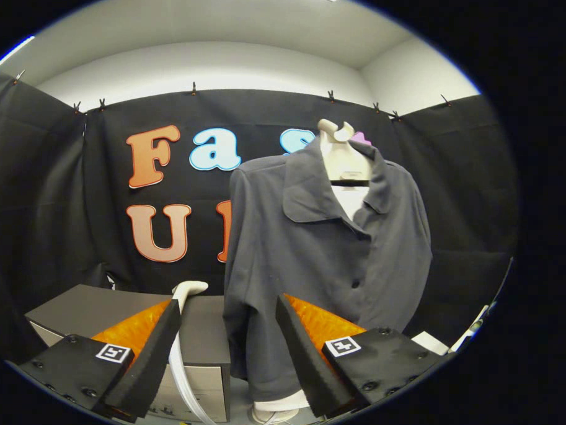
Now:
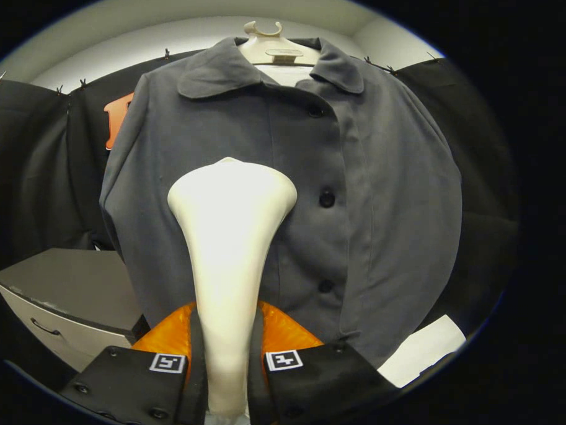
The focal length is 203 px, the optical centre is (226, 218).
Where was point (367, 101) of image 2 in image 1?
[389, 215]
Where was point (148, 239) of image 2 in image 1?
[265, 313]
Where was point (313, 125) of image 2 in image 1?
[358, 245]
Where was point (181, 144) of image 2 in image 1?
[286, 255]
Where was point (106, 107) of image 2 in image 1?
[130, 139]
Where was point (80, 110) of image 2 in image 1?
[98, 135]
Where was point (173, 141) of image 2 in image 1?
[281, 251]
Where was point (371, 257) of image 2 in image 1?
[370, 309]
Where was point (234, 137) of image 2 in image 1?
[316, 252]
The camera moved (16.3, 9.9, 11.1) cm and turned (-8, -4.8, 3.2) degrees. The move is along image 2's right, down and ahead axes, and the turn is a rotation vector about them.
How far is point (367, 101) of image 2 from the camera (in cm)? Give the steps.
In image 1: (389, 215)
Lens distortion: too large to triangulate
Estimated depth ≈ 15.5 cm
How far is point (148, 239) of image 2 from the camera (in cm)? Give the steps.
In image 1: (265, 313)
Lens distortion: too large to triangulate
Estimated depth ≈ 17.9 cm
